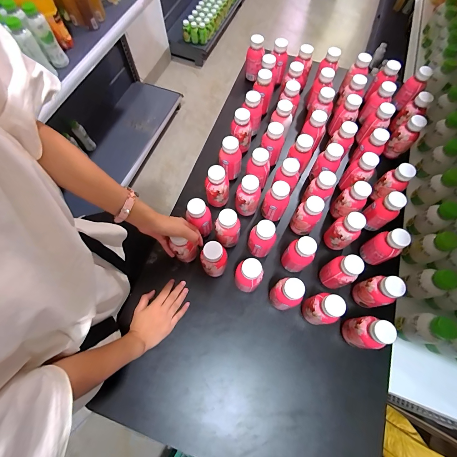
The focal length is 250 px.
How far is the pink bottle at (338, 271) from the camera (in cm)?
55.4
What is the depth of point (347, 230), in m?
0.56
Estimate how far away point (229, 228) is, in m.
0.55
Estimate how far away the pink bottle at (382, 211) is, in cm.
60.7
